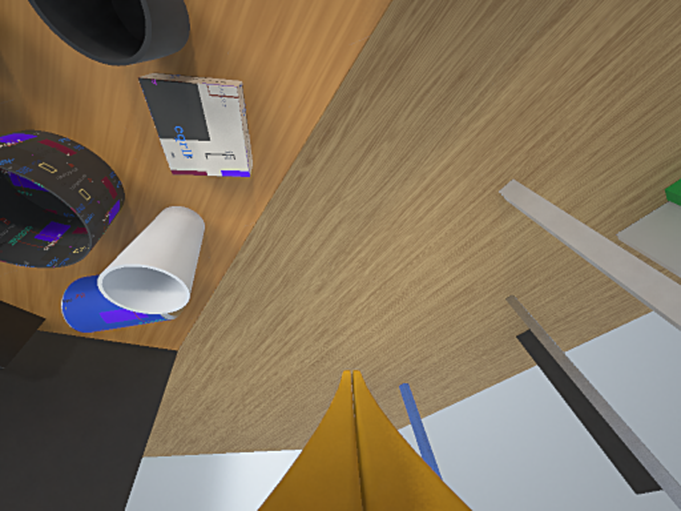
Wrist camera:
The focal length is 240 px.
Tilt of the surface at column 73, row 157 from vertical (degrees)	4°
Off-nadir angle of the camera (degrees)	43°
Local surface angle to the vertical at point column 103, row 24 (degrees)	1°
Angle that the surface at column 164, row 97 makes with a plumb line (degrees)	90°
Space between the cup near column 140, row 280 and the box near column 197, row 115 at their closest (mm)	55mm
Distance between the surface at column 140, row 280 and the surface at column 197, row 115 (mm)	178mm
